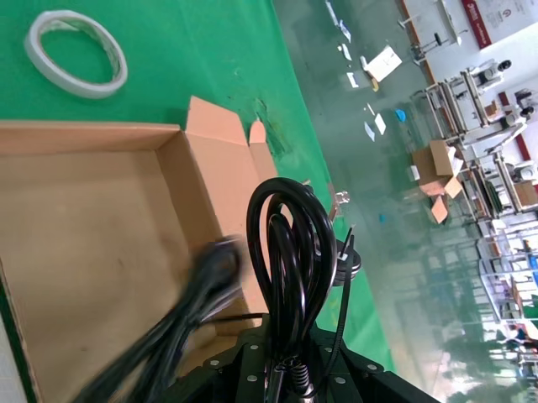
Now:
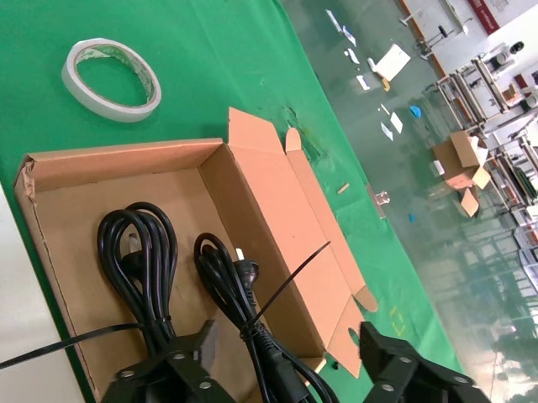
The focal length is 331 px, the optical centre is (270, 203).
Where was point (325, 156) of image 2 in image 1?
[290, 152]
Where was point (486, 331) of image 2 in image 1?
[438, 332]
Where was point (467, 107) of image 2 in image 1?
[451, 117]
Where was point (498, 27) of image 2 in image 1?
[490, 42]
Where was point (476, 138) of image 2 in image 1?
[453, 149]
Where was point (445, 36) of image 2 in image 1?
[440, 44]
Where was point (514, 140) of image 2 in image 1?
[490, 155]
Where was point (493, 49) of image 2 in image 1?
[482, 64]
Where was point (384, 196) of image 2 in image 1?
[344, 195]
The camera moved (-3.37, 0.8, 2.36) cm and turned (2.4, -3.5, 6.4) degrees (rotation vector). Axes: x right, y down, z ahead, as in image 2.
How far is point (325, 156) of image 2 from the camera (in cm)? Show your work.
Same point in image 1: (290, 152)
Lens distortion: small
With the camera's turn undone = (290, 152) rotated by (-2.4, 3.5, -6.4) degrees = (305, 163)
Disparity in x = 305 - 325 = -20 px
Pixels from centre = 305 - 270 = 35 px
Depth = (focal length * move right - pixels from centre * move ahead) / disparity = (331 * (-3.37) - 35 * 2.36) / (-20) = (-1115.47 - 82.6) / (-20) = -1198.07 / (-20) = 59.9 cm
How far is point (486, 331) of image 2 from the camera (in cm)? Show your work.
Same point in image 1: (438, 332)
Lens distortion: small
With the camera's turn undone = (438, 332) rotated by (-2.4, 3.5, -6.4) degrees = (482, 331)
Disparity in x = 482 - 486 = -4 px, too small to triangulate
Estimated depth ≈ 336.3 cm
